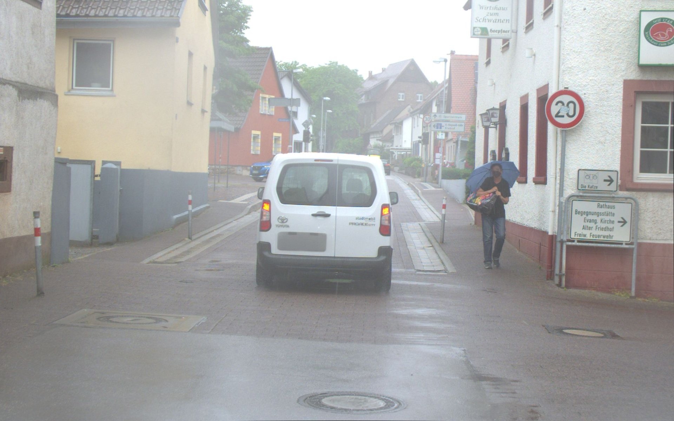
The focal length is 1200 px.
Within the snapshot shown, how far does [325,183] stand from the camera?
15.0 m

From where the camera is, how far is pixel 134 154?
26022 mm

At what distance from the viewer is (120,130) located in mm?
26001

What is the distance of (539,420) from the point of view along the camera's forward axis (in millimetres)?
7388

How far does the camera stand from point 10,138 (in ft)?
48.3

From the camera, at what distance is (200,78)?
94.5 feet

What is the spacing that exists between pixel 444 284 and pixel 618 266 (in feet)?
32.4

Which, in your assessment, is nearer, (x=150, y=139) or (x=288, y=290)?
(x=288, y=290)

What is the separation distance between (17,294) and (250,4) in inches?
1504

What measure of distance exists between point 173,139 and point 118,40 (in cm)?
243

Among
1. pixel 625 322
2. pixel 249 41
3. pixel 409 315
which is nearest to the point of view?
pixel 625 322

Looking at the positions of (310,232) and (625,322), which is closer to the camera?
(625,322)

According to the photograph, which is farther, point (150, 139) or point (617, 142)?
point (150, 139)

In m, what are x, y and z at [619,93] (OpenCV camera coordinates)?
(1.80, -0.71, 7.60)

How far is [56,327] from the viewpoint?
11423 millimetres

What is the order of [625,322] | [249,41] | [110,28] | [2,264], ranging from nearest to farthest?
[625,322] → [2,264] → [110,28] → [249,41]

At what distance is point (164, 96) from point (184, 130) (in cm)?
85

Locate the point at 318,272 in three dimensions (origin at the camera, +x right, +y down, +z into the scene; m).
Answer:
(-0.20, 0.81, 14.87)

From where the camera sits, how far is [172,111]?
26.0 metres

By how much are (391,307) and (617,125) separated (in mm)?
7138

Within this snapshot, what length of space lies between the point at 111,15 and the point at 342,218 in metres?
12.4

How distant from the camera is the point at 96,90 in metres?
26.1

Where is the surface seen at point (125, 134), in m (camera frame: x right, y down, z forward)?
(-4.52, -1.54, 26.02)
